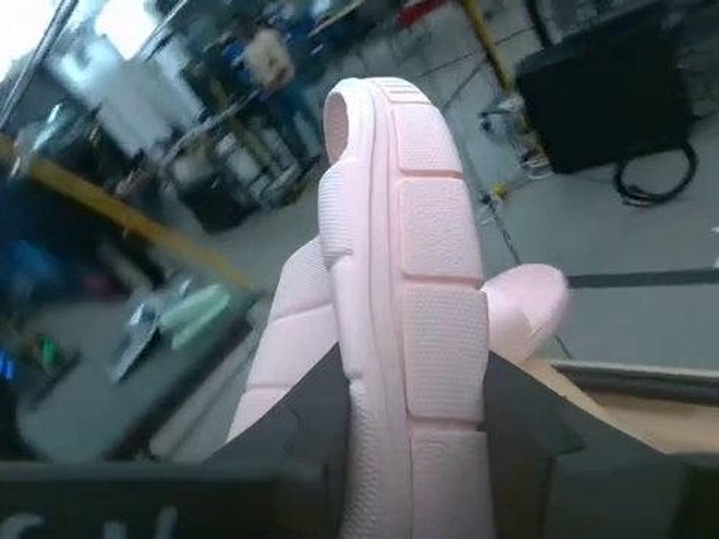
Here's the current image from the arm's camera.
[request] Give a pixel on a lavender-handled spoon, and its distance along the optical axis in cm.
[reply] Not found
